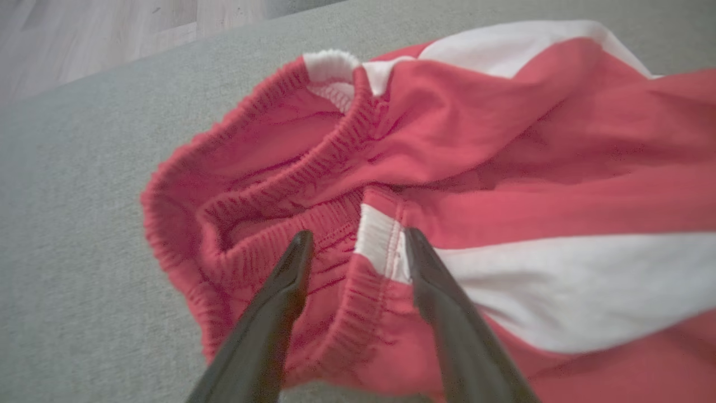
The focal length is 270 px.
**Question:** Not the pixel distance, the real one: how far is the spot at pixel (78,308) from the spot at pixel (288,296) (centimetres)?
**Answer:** Roughly 12.9cm.

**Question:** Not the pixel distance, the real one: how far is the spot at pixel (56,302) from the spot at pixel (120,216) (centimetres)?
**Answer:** Roughly 5.1cm.

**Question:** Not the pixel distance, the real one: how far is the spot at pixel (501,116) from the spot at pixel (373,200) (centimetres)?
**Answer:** Roughly 5.1cm.

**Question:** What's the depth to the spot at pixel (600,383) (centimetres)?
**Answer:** Roughly 8.1cm.

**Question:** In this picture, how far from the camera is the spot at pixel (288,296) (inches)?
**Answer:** Roughly 3.0in.

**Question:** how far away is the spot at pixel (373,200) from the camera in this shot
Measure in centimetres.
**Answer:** Roughly 10.2cm.

